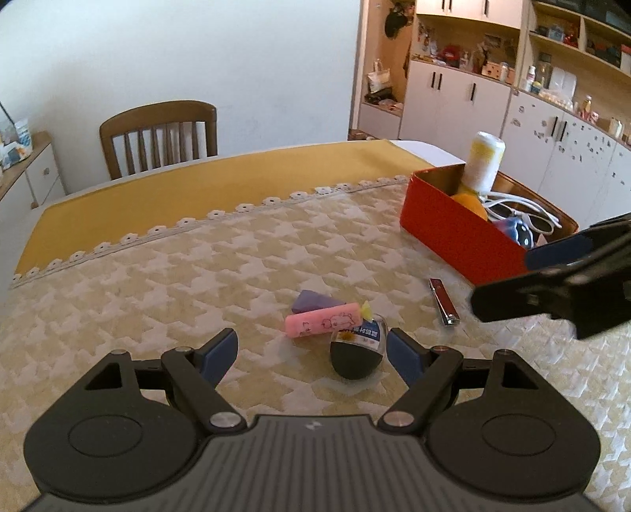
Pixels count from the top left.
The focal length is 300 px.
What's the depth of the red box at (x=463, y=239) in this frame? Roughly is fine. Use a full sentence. The range from the camera to the red box at (x=463, y=239) is 26 centimeters.
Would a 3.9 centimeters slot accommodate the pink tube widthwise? yes
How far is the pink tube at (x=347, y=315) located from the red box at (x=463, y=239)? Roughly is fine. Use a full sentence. Between the pink tube at (x=347, y=315) and the red box at (x=463, y=239), the distance is 15 centimeters.
